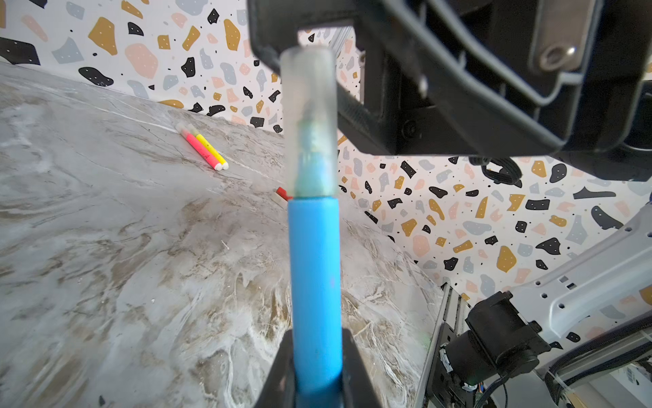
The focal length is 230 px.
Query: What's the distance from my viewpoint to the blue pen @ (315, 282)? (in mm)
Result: Roughly 66mm from the viewpoint.
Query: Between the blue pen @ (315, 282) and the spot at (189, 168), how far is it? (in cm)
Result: About 42cm.
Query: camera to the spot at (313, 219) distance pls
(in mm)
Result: 64mm.
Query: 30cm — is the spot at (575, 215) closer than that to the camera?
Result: Nope
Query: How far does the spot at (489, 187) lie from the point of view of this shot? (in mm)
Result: 616mm from the camera.
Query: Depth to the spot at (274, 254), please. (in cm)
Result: I'd estimate 37cm.
